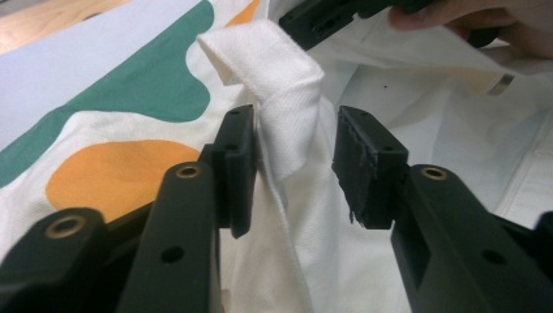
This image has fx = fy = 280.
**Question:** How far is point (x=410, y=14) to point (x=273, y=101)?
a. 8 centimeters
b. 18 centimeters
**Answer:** a

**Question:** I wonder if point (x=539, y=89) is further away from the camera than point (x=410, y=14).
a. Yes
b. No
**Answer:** a

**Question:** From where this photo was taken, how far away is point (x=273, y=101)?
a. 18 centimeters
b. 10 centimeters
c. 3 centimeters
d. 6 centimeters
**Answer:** b

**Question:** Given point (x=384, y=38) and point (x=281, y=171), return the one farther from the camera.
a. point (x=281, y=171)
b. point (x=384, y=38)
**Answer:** b

